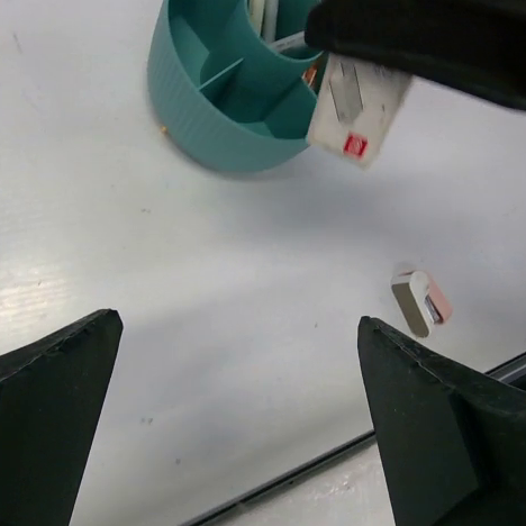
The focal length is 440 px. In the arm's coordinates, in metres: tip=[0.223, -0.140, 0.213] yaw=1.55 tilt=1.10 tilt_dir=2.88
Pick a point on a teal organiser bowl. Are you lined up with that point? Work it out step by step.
Teal organiser bowl: pixel (233, 100)
Where the gripper would land if lowered straight down: (134, 336)
Gap right in the picture ≈ 0.054 m
Gap up in the picture ≈ 0.175 m
Picture right, in the arm's axes = (cos(yaw), sin(yaw)) = (cos(1.55), sin(1.55)) = (0.021, 1.000)
Picture up, in the arm's axes = (-sin(yaw), cos(yaw)) = (-1.000, 0.021)
Move = gap right × picture right + gap up × picture up = 0.054 × (0.021, 1.000) + 0.175 × (-1.000, 0.021) = (-0.174, 0.058) m
Goal = tip + move = (0.223, -0.140) + (-0.174, 0.058) = (0.049, -0.082) m
Distance to move = √((-0.174)² + 0.058²) = 0.183 m
Lined up (within 0.02 m)? 0.183 ≥ 0.02, so no
